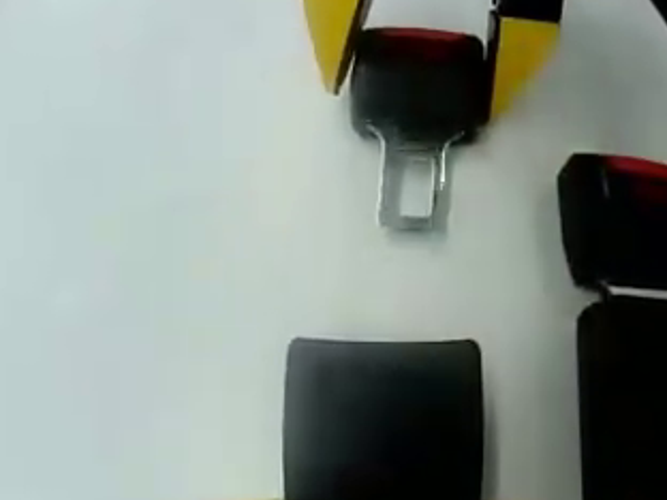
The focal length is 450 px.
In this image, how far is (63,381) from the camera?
13.9 centimetres

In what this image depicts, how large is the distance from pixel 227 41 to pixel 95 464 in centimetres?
19.2

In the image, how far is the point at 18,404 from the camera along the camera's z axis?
0.137 m

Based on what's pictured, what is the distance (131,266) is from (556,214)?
0.155 meters

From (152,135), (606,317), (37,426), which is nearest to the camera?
(606,317)

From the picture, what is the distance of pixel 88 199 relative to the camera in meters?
0.171

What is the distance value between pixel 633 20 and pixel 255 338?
0.263 m

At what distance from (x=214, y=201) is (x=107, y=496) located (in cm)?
11.1

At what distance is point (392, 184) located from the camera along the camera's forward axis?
6.23 inches

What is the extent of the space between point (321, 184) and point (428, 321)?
0.062m

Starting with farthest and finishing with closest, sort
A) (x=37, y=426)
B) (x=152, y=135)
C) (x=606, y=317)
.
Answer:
(x=152, y=135)
(x=37, y=426)
(x=606, y=317)

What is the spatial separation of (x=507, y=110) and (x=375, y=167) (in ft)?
0.205

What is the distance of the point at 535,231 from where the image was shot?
146 mm

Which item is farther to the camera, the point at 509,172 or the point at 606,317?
the point at 509,172

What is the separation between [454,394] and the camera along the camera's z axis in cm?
9.7

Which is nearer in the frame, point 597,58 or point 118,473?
point 118,473

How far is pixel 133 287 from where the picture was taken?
0.498 ft

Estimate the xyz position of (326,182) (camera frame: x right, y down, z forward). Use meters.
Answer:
(-0.003, -0.024, 0.161)

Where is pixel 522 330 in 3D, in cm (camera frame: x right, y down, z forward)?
(5.9, 2.5, 13.2)

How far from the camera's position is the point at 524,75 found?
0.481 ft

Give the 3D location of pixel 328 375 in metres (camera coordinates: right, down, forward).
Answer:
(-0.002, 0.030, 0.106)

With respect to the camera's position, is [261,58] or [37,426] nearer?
[37,426]

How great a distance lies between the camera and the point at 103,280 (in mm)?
154
